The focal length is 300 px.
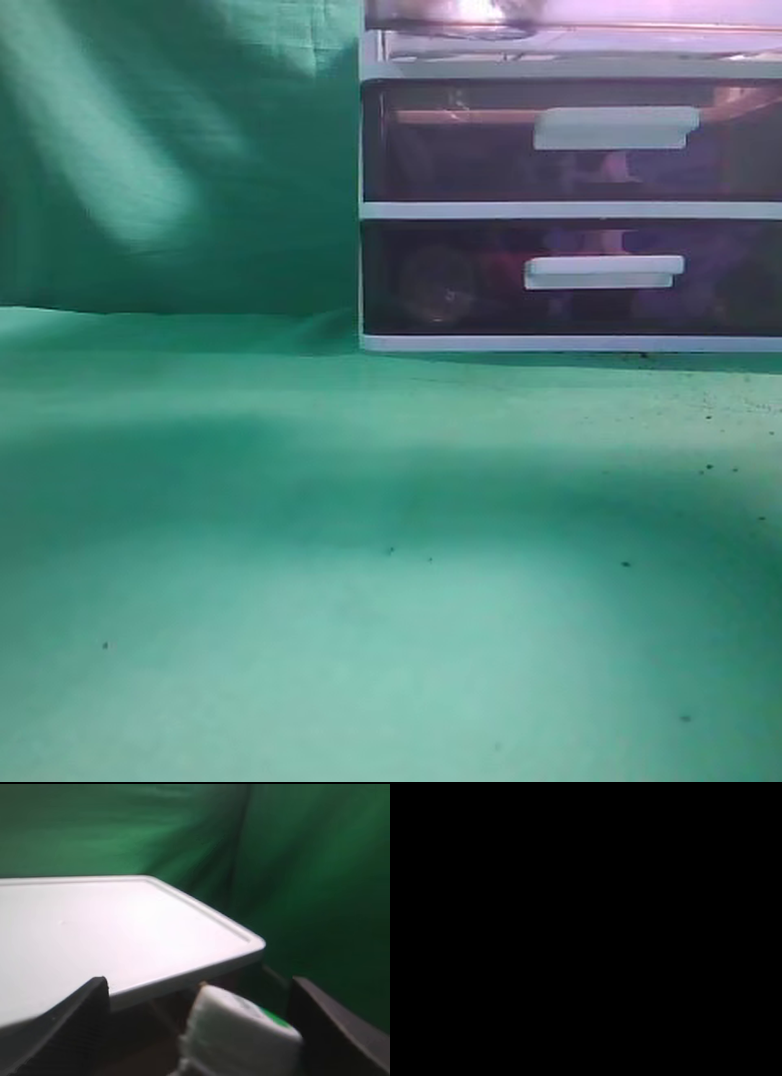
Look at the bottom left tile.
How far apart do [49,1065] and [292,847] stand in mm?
498

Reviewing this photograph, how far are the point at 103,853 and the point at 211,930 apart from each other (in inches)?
8.97

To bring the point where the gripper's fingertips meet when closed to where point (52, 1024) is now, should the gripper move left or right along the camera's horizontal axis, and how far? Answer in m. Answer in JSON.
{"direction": "left", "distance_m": 0.044}

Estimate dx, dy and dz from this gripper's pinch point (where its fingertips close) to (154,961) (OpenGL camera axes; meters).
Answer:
(-0.046, -0.009, -0.198)

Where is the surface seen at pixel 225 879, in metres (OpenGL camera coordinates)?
(0.068, 0.091, -0.663)

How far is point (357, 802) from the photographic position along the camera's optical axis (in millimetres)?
417

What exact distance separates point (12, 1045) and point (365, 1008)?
48.3 centimetres

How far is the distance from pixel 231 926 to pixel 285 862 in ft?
0.574

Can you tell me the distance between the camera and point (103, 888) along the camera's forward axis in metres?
0.482

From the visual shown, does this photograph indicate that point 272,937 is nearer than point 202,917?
No

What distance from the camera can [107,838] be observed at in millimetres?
490

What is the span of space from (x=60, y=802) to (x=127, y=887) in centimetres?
15.6

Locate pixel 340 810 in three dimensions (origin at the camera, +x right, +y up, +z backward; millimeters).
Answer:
(209, 158, -435)

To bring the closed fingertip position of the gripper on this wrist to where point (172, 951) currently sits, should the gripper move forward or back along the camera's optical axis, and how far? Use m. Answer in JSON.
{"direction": "forward", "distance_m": 0.223}

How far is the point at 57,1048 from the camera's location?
0.260 ft

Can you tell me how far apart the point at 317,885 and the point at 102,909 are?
0.327 metres

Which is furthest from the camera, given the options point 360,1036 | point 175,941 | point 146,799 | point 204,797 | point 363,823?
point 204,797

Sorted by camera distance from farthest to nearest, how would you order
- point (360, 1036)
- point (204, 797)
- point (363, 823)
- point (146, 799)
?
1. point (204, 797)
2. point (146, 799)
3. point (363, 823)
4. point (360, 1036)

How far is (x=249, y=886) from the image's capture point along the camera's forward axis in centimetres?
59.8

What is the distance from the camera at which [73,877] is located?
0.485m

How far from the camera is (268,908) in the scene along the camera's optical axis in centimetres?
56.1

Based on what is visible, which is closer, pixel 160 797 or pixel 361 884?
pixel 361 884

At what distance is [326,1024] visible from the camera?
0.088 m

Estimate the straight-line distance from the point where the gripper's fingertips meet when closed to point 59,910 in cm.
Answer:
32.1

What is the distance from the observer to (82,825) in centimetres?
45.8

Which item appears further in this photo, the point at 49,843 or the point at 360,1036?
the point at 49,843

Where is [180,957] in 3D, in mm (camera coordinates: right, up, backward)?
(-16, -42, -336)
